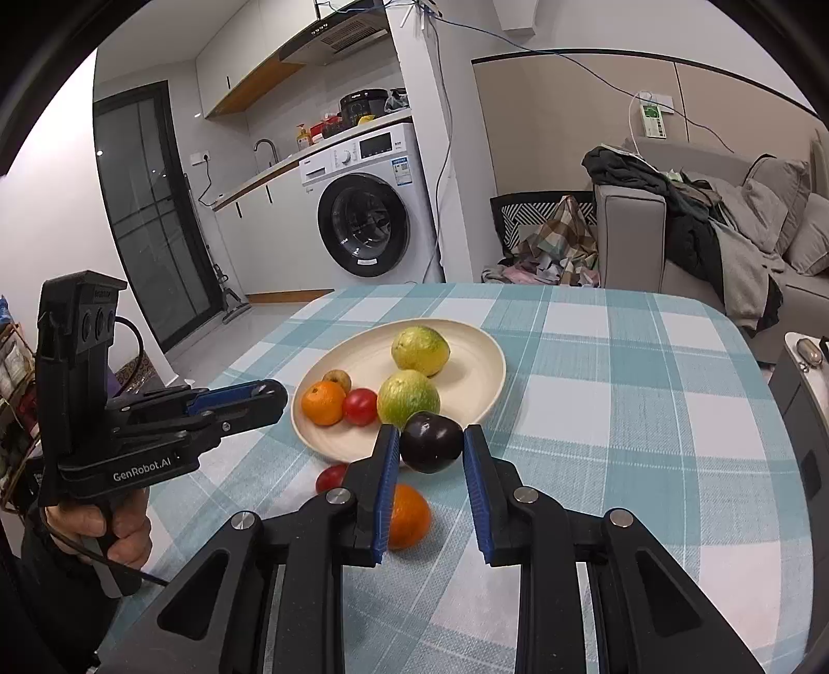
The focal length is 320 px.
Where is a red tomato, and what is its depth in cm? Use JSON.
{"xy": [361, 403], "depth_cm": 25.4}
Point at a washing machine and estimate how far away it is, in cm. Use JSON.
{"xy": [367, 183], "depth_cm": 111.0}
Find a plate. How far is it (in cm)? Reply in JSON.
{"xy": [470, 382], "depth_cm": 28.4}
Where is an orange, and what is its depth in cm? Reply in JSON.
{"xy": [324, 398], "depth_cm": 25.9}
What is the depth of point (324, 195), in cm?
121.5
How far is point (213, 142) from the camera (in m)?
1.548
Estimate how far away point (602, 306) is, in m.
0.356
